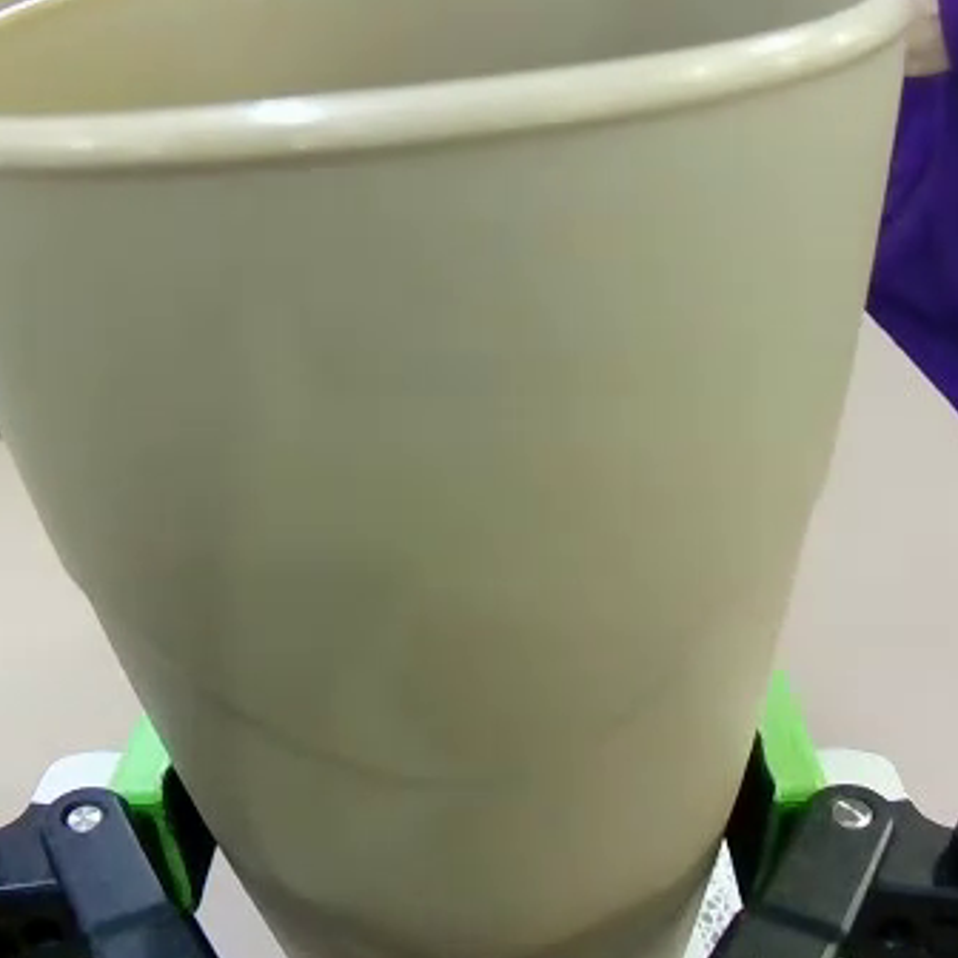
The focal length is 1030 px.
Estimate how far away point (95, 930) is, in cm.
8.3
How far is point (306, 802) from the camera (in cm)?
8.7
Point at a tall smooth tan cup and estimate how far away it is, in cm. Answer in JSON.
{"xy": [400, 277], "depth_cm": 5.6}
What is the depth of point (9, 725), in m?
0.24
